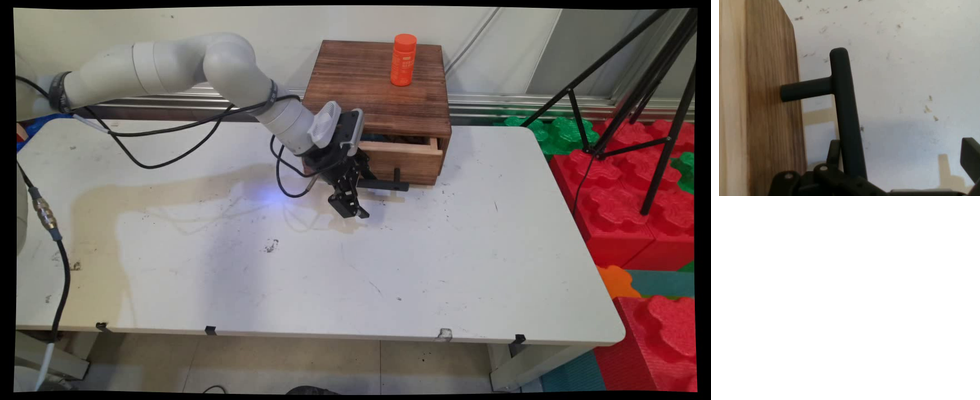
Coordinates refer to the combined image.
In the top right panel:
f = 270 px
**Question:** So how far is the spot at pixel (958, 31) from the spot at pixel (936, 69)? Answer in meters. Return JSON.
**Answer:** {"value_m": 0.047}

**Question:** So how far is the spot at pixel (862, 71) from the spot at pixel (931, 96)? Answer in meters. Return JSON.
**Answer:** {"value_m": 0.072}

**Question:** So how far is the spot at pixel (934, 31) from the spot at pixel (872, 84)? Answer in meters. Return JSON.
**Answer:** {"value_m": 0.084}

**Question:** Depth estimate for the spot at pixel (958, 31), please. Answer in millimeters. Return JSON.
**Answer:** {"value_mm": 272}

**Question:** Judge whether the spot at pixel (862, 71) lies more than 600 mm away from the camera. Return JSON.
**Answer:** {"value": false}

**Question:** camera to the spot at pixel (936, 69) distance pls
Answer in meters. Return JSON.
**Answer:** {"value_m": 0.263}

